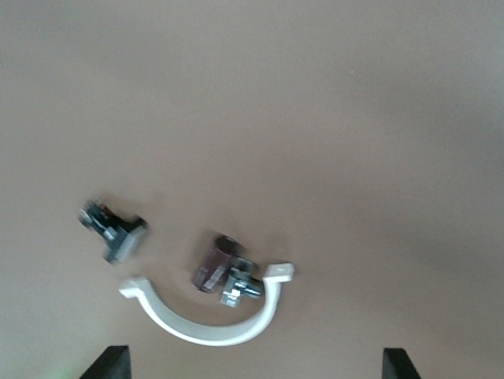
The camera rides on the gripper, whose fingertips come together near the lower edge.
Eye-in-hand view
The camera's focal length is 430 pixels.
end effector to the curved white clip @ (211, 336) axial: 338 mm.
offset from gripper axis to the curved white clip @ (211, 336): 76 mm to the left, 120 mm down.
